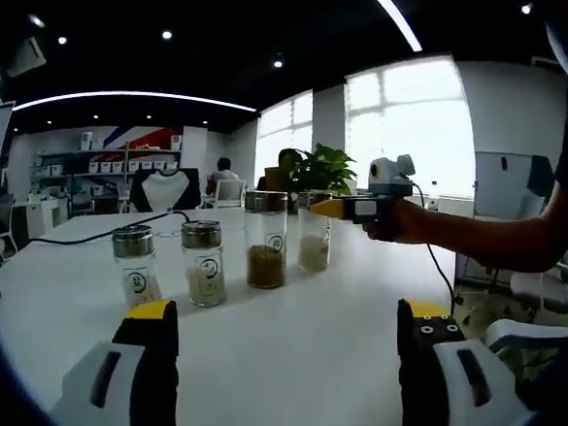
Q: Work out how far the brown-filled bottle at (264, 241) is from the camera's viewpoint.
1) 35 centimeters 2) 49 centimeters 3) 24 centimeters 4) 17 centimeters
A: 3
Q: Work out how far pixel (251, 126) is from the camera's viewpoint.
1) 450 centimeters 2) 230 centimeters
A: 1
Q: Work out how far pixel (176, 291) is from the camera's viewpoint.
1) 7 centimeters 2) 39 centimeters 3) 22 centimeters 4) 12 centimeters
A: 3
